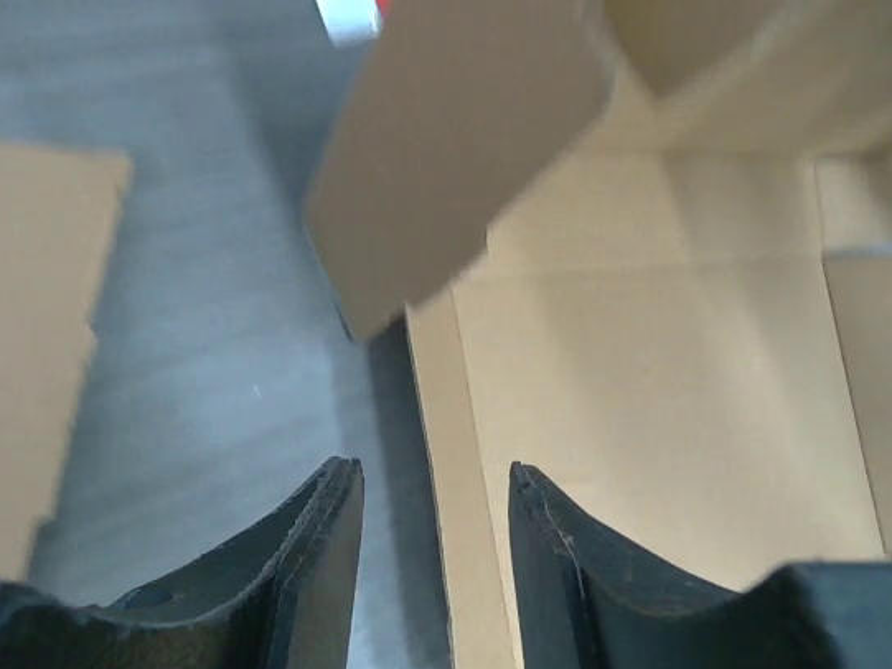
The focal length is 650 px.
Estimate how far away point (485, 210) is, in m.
0.17
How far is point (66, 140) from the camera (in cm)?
23.1
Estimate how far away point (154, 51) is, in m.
0.25
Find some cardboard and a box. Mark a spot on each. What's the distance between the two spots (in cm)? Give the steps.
Cardboard: pixel (15, 218), depth ~ 22.1 cm
Box: pixel (617, 210), depth ~ 31.9 cm
Difference across the image ~ 23.5 cm
Depth difference = 31.9 - 22.1 = 9.8 cm
Distance = sqrt(difference across the image**2 + depth difference**2) = sqrt(23.5**2 + 9.8**2) = 25.5 cm
